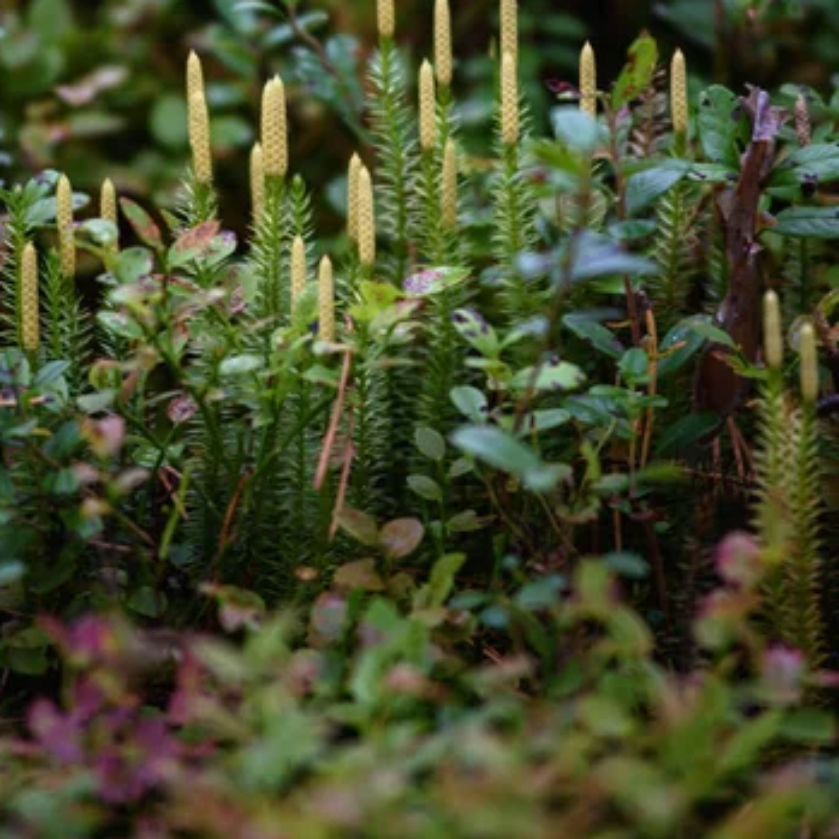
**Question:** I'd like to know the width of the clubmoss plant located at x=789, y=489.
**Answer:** 13 millimeters

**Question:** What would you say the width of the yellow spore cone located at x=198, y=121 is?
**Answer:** 4 millimeters

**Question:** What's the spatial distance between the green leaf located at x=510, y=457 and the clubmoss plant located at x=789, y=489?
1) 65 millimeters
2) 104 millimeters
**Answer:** 1

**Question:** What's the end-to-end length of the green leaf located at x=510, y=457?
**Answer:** 22 millimeters

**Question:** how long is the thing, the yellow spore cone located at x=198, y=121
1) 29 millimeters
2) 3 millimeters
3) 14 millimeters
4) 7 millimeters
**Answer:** 1

